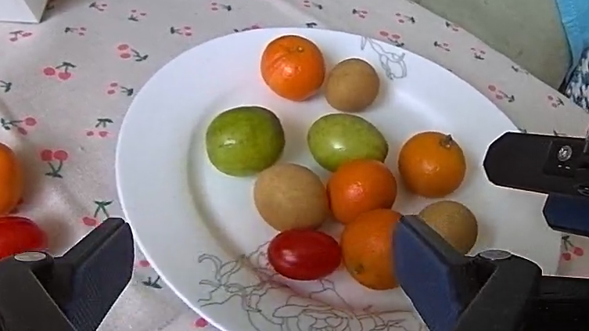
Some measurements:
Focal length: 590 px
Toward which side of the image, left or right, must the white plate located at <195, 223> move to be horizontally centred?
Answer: Right.
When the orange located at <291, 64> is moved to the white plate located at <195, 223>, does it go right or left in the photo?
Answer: Left.
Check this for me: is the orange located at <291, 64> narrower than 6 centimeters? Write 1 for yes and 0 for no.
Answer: 1
